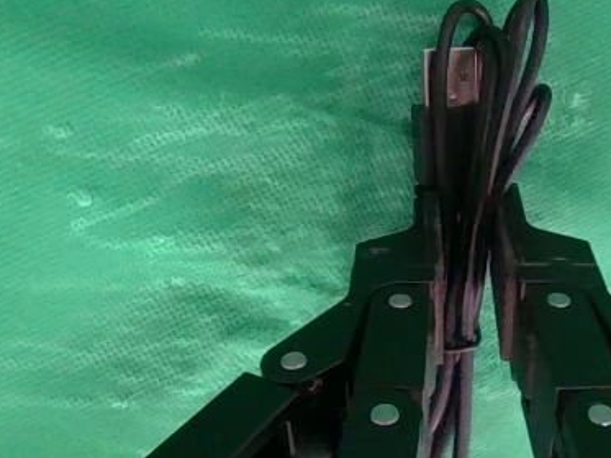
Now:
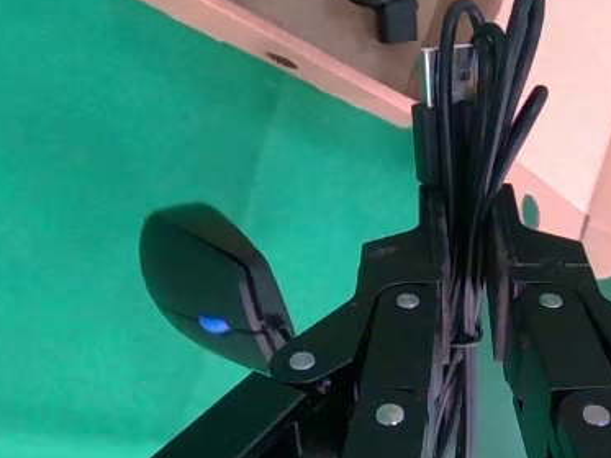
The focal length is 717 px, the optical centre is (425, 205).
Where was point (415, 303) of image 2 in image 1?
on the gripper
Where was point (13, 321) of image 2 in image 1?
out of view
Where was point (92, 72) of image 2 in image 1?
out of view
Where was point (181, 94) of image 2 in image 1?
out of view
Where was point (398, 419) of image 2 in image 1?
on the gripper
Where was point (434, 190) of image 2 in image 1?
on the gripper
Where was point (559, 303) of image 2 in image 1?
on the gripper
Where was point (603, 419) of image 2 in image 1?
on the gripper
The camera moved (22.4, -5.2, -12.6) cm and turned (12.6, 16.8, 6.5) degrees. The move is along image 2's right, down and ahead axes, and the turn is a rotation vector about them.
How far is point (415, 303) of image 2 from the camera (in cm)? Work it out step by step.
In image 1: it moves with the camera, so can't triangulate
Depth by eye ≈ 11.4 cm
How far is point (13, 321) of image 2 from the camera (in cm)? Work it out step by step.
In image 1: out of view, so can't triangulate
Depth by eye ≈ 32.8 cm
